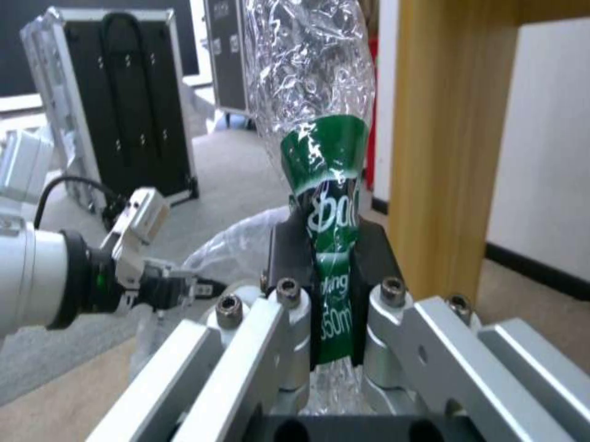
A string stretched from point column 137, row 117 to point column 490, row 153 would measure 131 cm.
Point column 33, row 406 has a depth from the camera of 70 cm.
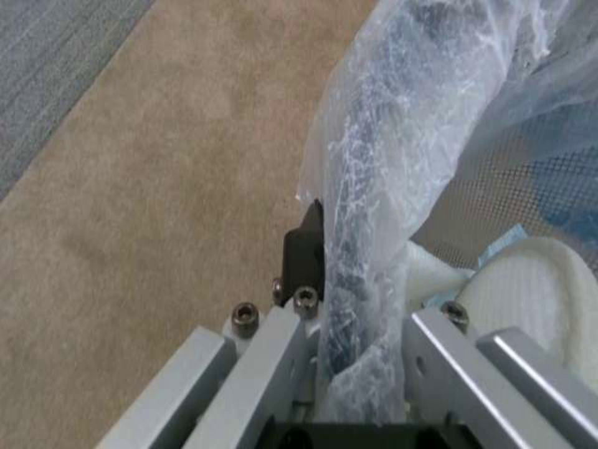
A string stretched from point column 128, row 78 to point column 173, row 133 would measure 14 cm.
Point column 128, row 78 has a depth from the camera of 57 cm.
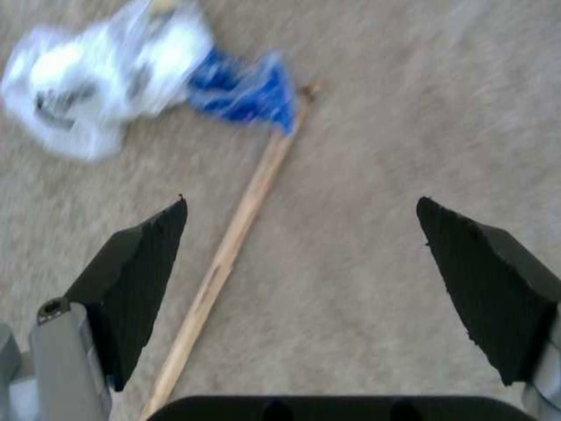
A string stretched from the wooden stick seen at column 234, row 245 to point column 352, row 209 would measure 9 cm.
The wooden stick seen at column 234, row 245 has a depth from the camera of 21 cm.
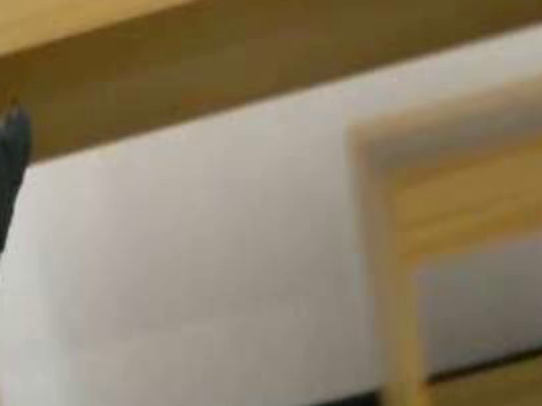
A string stretched from point column 188, row 302 to point column 238, row 18 would measure 51 cm.
Point column 318, row 302 has a depth from the camera of 128 cm.
